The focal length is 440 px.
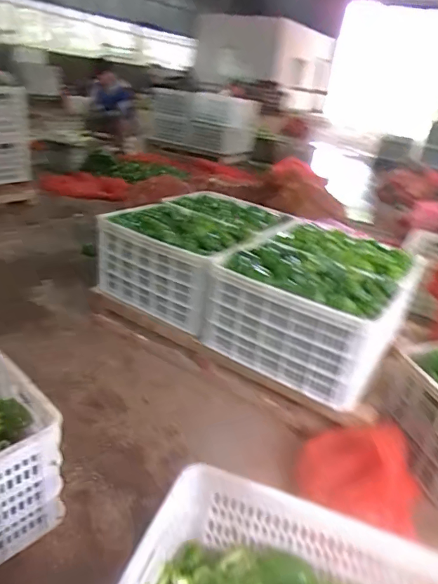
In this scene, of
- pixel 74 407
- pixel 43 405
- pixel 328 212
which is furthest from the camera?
pixel 328 212

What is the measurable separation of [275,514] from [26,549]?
1.740 feet

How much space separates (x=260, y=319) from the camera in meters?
1.240

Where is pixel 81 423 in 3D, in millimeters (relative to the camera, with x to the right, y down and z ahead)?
(-378, 361, 1202)

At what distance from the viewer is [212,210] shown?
1.758 meters

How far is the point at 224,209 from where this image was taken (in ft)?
5.868

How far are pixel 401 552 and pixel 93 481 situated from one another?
695 millimetres

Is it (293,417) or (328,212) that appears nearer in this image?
(293,417)

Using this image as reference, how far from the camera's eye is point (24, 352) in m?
1.451

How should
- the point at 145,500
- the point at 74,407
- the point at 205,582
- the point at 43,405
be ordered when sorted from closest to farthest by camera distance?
the point at 205,582 < the point at 43,405 < the point at 145,500 < the point at 74,407

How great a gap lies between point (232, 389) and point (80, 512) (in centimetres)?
55.6

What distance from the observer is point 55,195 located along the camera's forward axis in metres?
2.661

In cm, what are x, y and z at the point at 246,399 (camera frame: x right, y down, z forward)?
(8.3, 32.9, 134.7)

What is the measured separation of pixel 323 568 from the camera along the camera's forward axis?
77.7 centimetres

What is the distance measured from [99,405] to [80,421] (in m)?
0.073

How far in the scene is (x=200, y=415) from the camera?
4.396 feet

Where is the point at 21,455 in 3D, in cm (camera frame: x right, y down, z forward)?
(-35.5, 29.5, 78.8)

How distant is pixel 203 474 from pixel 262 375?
1.801ft

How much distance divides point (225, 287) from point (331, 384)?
0.399 meters

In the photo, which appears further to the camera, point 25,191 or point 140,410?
point 25,191

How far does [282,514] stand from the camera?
30.63 inches

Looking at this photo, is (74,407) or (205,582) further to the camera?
(74,407)

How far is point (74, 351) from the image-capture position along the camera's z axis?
4.960 ft
